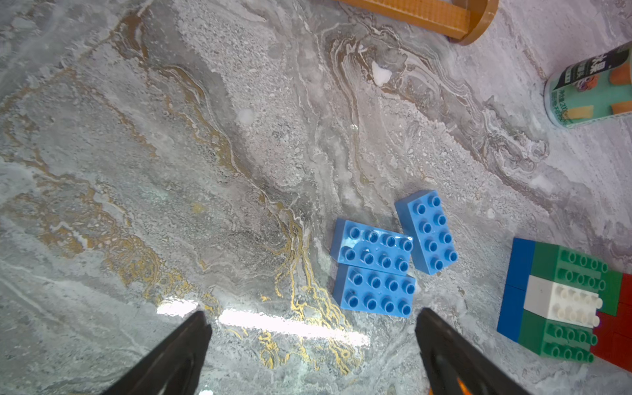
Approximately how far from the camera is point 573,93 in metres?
0.227

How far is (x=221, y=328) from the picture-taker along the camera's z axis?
169 millimetres

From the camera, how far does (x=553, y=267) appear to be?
0.667ft

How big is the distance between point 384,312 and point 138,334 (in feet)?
0.601

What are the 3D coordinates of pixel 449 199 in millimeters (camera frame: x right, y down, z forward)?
(135, 5, 220)

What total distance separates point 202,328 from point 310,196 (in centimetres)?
11.5

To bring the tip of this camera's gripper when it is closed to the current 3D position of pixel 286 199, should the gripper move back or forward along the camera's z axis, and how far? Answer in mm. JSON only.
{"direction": "forward", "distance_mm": 86}

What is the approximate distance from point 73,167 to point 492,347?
0.396 metres

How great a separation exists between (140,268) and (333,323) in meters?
0.153

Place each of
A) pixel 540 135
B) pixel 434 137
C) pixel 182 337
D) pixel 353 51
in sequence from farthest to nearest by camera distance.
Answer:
pixel 540 135 → pixel 434 137 → pixel 353 51 → pixel 182 337

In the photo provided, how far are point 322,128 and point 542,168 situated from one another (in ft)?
0.863

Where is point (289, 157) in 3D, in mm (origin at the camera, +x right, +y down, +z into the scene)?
(-20, -29, 182)

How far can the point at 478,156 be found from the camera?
0.229 meters

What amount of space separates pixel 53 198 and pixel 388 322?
0.268 m

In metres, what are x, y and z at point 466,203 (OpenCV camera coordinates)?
(0.156, 0.009, 0.225)

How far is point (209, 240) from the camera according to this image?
16.7cm

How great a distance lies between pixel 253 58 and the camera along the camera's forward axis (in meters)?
0.175

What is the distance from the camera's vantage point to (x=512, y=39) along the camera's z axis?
9.49 inches

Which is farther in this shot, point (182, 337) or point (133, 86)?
point (133, 86)

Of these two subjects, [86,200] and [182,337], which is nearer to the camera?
[182,337]

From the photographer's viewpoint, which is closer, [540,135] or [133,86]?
[133,86]

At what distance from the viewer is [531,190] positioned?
247 mm

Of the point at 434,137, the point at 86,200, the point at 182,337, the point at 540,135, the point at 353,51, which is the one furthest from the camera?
the point at 540,135

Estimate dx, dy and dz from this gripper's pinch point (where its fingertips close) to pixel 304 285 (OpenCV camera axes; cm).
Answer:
(-0.8, 2.1, 8.9)

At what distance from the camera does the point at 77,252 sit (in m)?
0.147

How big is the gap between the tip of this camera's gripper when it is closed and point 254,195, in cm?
10.5

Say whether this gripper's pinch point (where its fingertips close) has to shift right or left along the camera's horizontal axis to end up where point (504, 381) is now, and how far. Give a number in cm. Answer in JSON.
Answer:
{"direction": "right", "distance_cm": 5.1}
